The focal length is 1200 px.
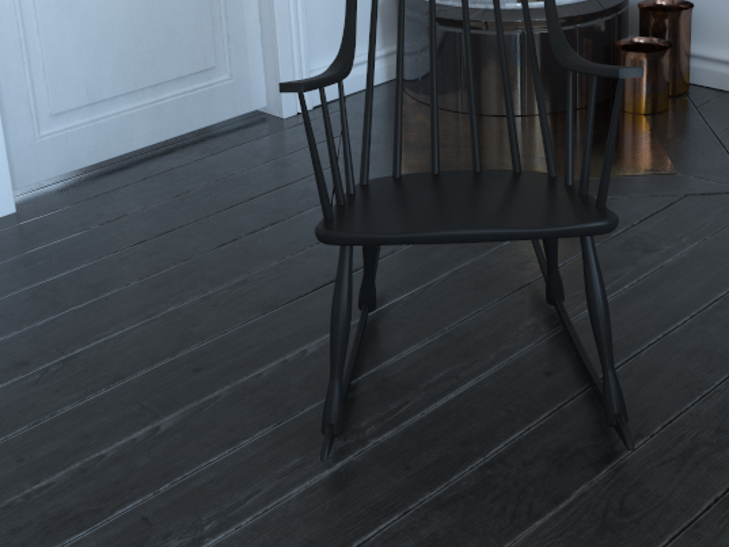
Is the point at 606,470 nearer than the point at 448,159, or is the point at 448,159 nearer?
the point at 606,470

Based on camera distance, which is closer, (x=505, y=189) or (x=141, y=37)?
(x=505, y=189)

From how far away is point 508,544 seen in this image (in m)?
1.92

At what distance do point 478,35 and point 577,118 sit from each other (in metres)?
0.39

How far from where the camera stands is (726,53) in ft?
12.2

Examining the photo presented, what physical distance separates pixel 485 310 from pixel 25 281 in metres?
1.08

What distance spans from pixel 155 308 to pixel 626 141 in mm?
1483

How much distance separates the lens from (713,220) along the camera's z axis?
291 centimetres

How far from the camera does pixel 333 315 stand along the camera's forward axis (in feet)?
6.87

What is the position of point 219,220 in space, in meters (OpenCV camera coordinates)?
(-0.37, -0.14, 3.07)

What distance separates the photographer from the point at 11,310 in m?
2.70

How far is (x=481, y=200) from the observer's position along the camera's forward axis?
218cm

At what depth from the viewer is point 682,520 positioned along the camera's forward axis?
1940mm

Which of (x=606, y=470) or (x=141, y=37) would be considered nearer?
(x=606, y=470)

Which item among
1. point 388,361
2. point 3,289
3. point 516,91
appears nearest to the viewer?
point 388,361

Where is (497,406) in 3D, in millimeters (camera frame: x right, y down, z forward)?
(245, 240, 2251)

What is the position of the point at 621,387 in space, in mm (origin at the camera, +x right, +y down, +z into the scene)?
(480, 210, 2285)

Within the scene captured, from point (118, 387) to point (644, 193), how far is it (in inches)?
56.8

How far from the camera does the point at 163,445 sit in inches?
86.8

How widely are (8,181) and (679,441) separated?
1877 millimetres

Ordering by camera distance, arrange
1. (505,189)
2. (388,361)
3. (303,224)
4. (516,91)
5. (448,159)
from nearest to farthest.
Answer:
(505,189), (388,361), (303,224), (448,159), (516,91)

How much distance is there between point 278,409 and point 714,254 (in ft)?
3.61

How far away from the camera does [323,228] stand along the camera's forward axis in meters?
2.04
